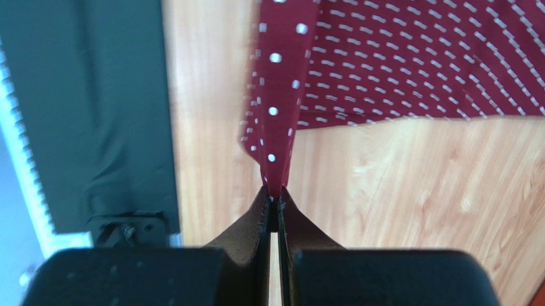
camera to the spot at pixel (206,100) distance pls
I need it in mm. ~250 millimetres
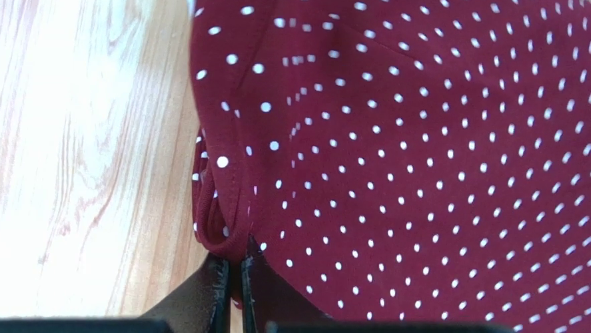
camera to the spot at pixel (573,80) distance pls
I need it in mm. ~253 millimetres
